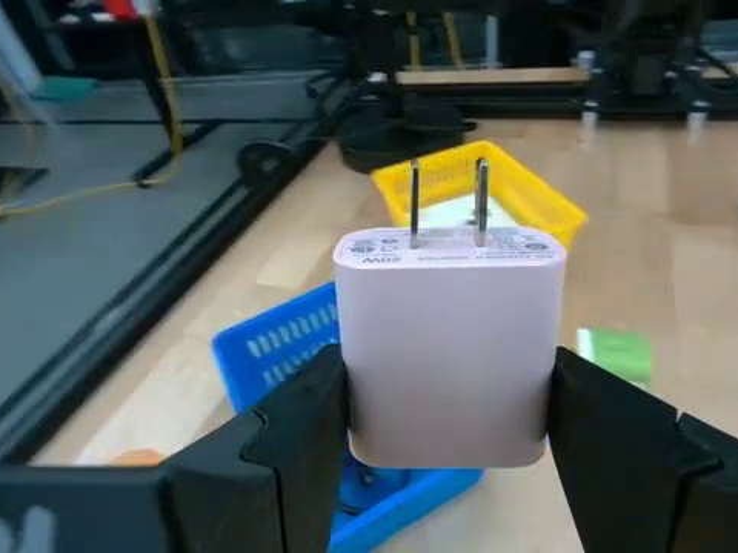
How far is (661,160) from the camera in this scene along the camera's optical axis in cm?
48.5

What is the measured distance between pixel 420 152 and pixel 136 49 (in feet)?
8.77

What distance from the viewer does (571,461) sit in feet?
0.27

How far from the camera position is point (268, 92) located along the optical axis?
364.2 centimetres

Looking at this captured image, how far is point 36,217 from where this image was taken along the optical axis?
8.831ft

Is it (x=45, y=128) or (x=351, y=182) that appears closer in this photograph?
(x=351, y=182)

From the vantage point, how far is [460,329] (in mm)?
85

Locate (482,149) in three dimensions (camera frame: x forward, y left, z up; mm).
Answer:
(449, -103, 115)

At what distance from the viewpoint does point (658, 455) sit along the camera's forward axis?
2.36 inches

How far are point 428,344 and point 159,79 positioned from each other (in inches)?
117.43

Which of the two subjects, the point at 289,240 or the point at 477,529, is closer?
the point at 477,529

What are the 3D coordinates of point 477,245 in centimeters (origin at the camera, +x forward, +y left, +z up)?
(9.0, -2.0, 0.6)

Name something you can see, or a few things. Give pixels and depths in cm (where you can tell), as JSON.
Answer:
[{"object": "prongs", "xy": [482, 205]}, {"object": "pink block", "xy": [449, 346], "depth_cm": 8.7}]

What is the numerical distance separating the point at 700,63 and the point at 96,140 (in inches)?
147.97

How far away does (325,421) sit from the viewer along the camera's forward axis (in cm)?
7.8

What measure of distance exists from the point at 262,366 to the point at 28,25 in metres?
5.45

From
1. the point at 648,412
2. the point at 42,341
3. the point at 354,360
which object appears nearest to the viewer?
the point at 648,412

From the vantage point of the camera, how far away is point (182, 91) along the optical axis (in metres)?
4.05
